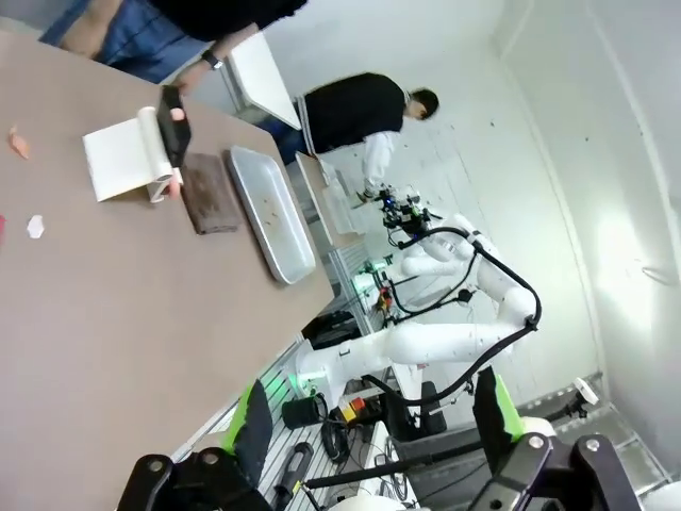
What's the range from the camera to point (x=553, y=168), in m?

roughly 3.3 meters

What's the range from the camera to point (x=550, y=302), in m?

roughly 3.5 meters

What's the range from the camera to point (x=28, y=176), in m?

roughly 0.3 meters

What's the range from the camera to point (x=39, y=365), in m?

roughly 0.3 meters

